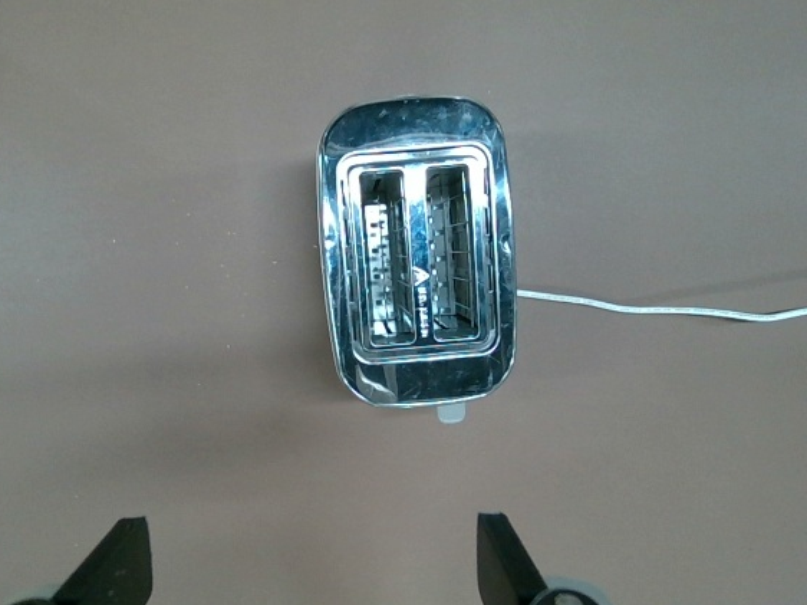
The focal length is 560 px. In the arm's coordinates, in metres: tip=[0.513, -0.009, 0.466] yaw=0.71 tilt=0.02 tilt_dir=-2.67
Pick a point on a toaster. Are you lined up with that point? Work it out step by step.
Toaster: pixel (415, 288)
Going straight down, the gripper lands at: (343, 355)
Error right in the image ≈ 0.060 m
Error up in the image ≈ 0.055 m
Image right, in the arm's axes = (cos(yaw), sin(yaw)) = (cos(0.71), sin(0.71)) = (0.758, 0.652)
Image up, in the arm's axes = (-sin(yaw), cos(yaw)) = (-0.652, 0.758)
Move = error right × image right + error up × image up = 0.060 × (0.758, 0.652) + 0.055 × (-0.652, 0.758) = (0.010, 0.081) m
New position = tip + move = (0.513, -0.009) + (0.010, 0.081) = (0.523, 0.072) m
Distance to move = √(0.010² + 0.081²) = 0.082 m
Lined up (within 0.02 m)? 0.082 ≥ 0.02, so no
